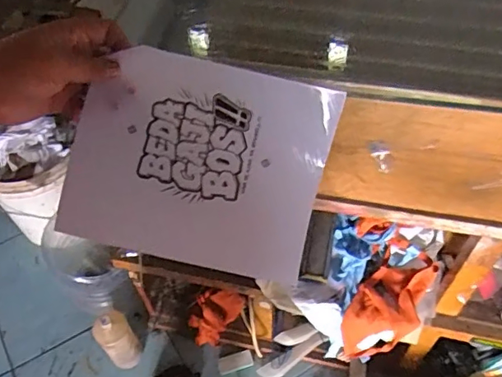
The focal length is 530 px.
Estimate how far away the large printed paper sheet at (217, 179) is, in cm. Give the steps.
Endpoints: (75, 133), (317, 189)
Physical size: about 19.7 cm
Apparent size = sqrt((317 - 75)^2 + (189 - 133)^2) = 248 px
Depth = focal length * physical size / apparent size = 530 * 19.7 / 248 = 42.1 cm
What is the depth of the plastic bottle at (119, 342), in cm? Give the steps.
Endpoints: (102, 314), (132, 368)
Physical size: about 15.6 cm
Apparent size = sqrt((132 - 102)^2 + (368 - 314)^2) = 62 px
Depth = focal length * physical size / apparent size = 530 * 15.6 / 62 = 133.4 cm
